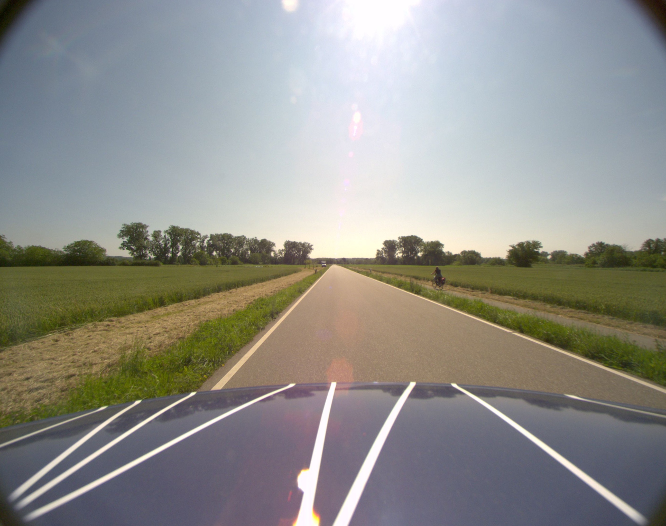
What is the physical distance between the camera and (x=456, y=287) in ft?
59.8

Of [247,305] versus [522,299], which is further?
[522,299]

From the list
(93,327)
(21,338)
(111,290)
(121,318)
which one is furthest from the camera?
(111,290)

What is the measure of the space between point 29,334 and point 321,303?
27.3 feet

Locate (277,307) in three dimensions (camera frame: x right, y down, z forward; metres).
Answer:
(-2.02, 1.50, 8.41)

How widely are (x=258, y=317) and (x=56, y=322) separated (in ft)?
19.6

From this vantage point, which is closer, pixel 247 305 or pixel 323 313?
pixel 323 313

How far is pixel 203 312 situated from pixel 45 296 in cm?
1094

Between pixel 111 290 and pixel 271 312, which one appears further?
pixel 111 290

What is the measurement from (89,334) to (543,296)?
17700 millimetres

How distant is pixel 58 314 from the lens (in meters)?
7.72

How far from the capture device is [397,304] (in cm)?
957

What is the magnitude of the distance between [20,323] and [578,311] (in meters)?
18.3

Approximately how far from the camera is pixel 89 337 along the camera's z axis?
702 cm

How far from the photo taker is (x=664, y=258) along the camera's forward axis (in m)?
72.2

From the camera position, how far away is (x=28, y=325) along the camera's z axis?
6.48 metres

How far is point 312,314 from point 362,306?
7.27 ft

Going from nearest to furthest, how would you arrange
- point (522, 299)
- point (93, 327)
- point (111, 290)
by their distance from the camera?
point (93, 327)
point (522, 299)
point (111, 290)

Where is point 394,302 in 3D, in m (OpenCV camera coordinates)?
(2.58, 1.58, 10.11)

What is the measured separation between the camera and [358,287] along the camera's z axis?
1595cm

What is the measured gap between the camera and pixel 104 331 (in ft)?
24.9

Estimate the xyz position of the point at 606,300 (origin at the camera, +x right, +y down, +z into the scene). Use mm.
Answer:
(11237, 1457, 9656)

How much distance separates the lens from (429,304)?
968cm
